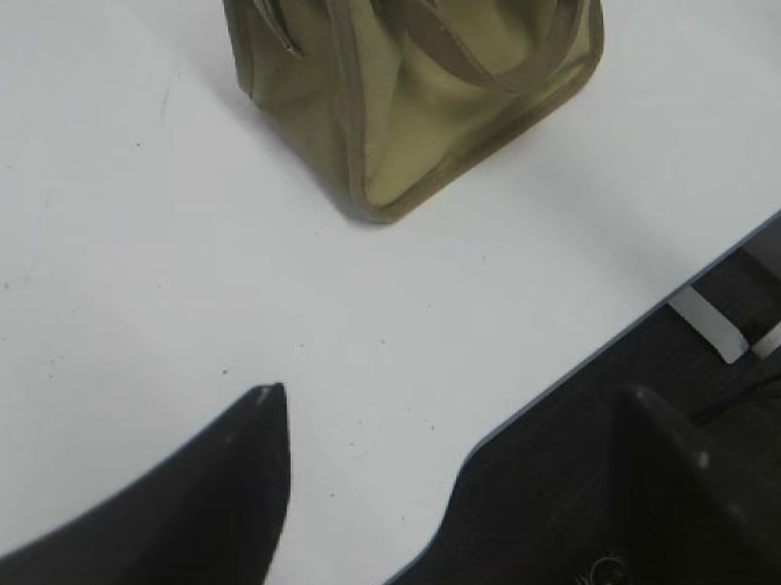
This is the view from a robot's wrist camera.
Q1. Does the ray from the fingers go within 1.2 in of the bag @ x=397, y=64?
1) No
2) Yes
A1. 1) No

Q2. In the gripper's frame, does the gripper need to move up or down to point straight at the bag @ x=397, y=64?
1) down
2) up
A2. 2) up

